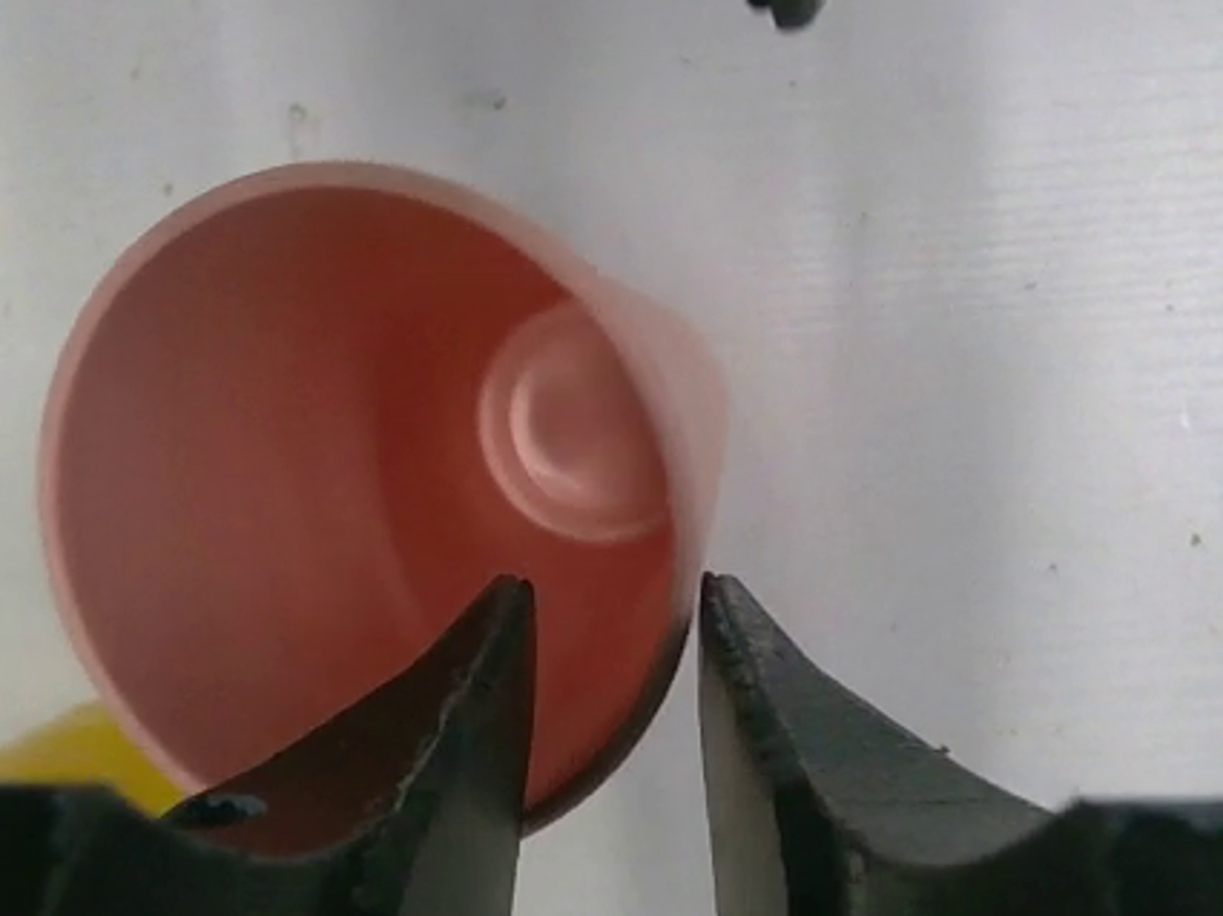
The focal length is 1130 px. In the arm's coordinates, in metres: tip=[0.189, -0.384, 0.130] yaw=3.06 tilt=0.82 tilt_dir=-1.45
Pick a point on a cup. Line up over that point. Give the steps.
Cup: pixel (348, 394)
Going straight down, the gripper lands at: (733, 506)
Gap right in the image ≈ -0.061 m
Gap up in the image ≈ 0.026 m
Image right, in the arm's axes = (cos(yaw), sin(yaw)) = (cos(3.06), sin(3.06)) = (-0.997, 0.082)
Image up, in the arm's axes = (-sin(yaw), cos(yaw)) = (-0.082, -0.997)
Move = gap right * image right + gap up * image up = -0.061 * (-0.997, 0.082) + 0.026 * (-0.082, -0.997) = (0.059, -0.031) m
New position = tip + move = (0.189, -0.384) + (0.059, -0.031) = (0.248, -0.415) m
Distance to move = sqrt(0.059^2 + (-0.031)^2) = 0.067 m
Lined up already (within 0.02 m)? 0.067 >= 0.02, so no
